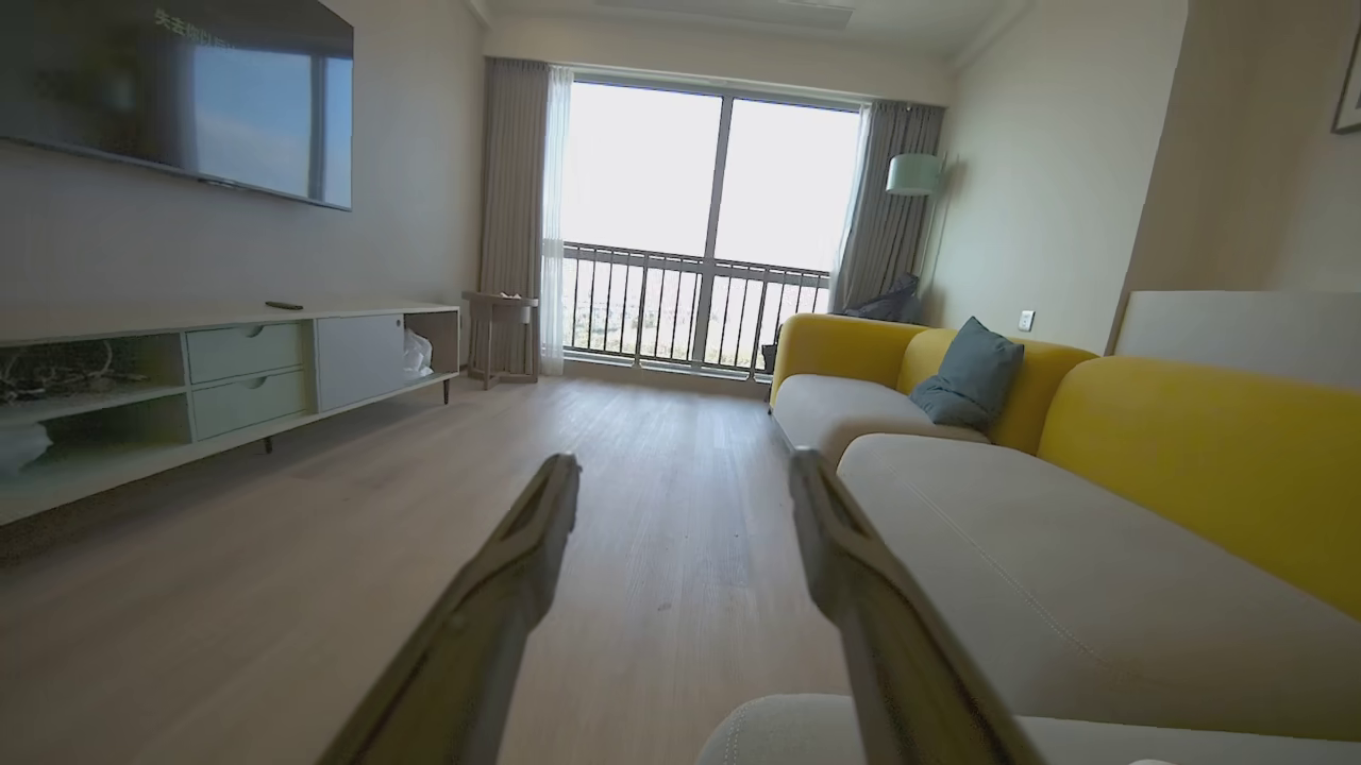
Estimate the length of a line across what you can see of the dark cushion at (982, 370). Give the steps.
Real size ≈ 32.9 cm
Edge pixels: (940, 424), (1007, 339)
Size in pixels = √((1007 − 940)² + (424 − 339)²) = 108 px
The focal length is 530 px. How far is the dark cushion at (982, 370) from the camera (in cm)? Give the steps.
Depth = focal length × real size / size in pixels = 530 × 32.9 / 108 = 161.5 cm
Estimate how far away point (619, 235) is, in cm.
348.8
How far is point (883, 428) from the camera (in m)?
1.625
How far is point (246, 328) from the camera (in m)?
1.364
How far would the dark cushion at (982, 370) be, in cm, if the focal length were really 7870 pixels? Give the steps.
Depth = focal length × real size / size in pixels = 7870 × 32.9 / 108 = 2397.4 cm
